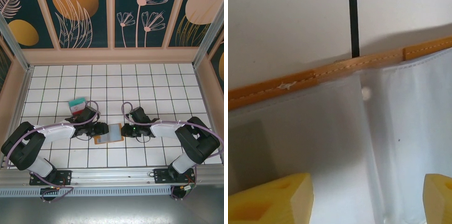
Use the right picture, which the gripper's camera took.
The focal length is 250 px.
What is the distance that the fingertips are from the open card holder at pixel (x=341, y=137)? It measures 0.02 meters.
